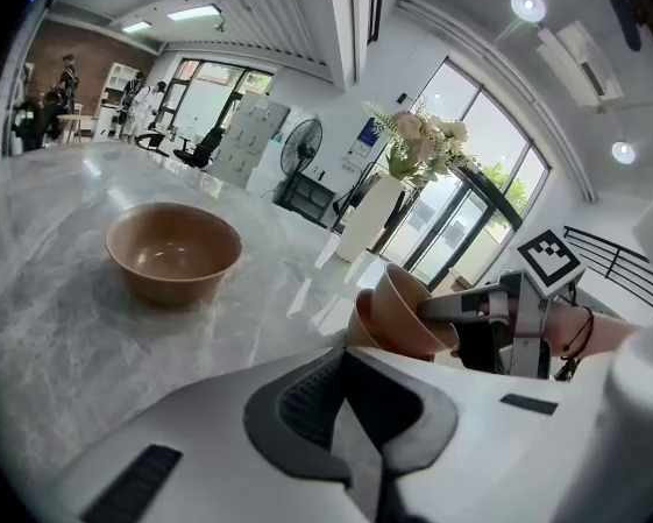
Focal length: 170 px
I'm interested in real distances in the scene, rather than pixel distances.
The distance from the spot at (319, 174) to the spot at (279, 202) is ninety-six centimetres.
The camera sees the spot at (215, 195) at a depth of thirty-five centimetres.
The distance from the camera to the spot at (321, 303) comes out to twenty-four centimetres.
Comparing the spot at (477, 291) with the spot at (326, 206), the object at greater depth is the spot at (326, 206).
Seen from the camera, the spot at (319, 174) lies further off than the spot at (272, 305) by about two hundred sixty-eight centimetres.
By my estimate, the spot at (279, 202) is two hundred forty-two centimetres from the camera.
